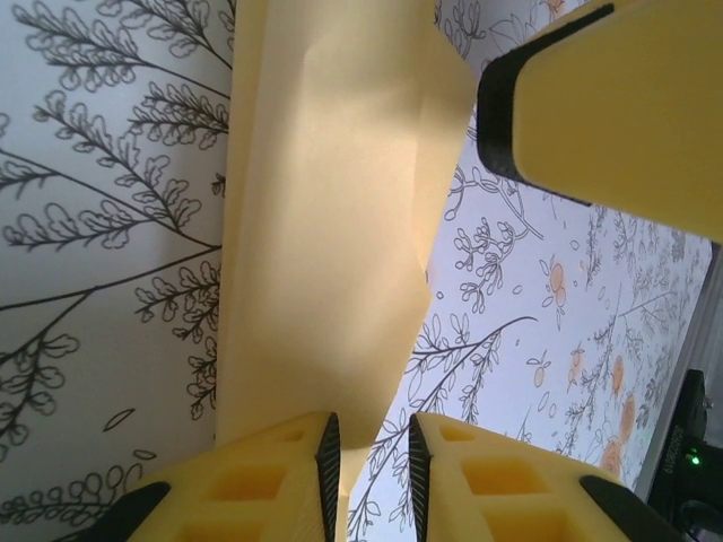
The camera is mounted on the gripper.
wrist cam up-down from the gripper's centerline to the yellow paper near (353, 101) (millimeters): up by 65
remaining stroke from fingertips to the yellow paper near (353, 101) (millimeters): 18
the yellow paper near (353, 101) offset left or right of the jaws (millimeters): left by 4
